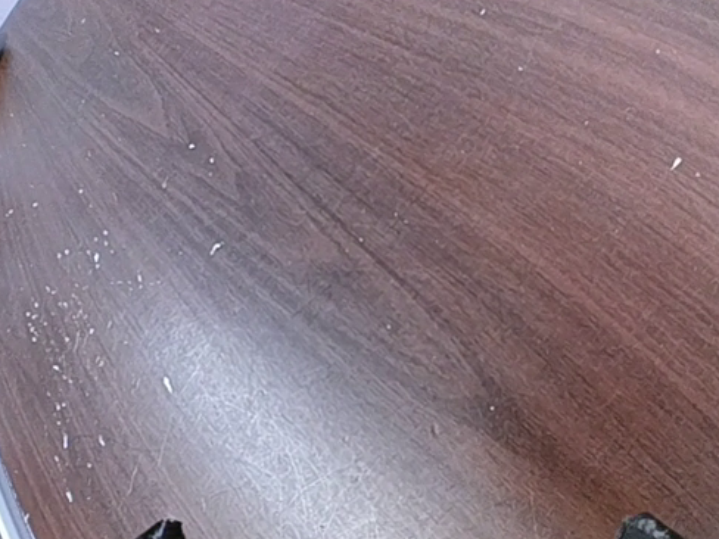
From this vantage point, how far off is point (58, 27)? [cm]
42.7 cm

what depth is point (591, 361) at
[cm]
14.5 cm

Estimate how far from the lens point (224, 181) is. [cm]
23.6 cm

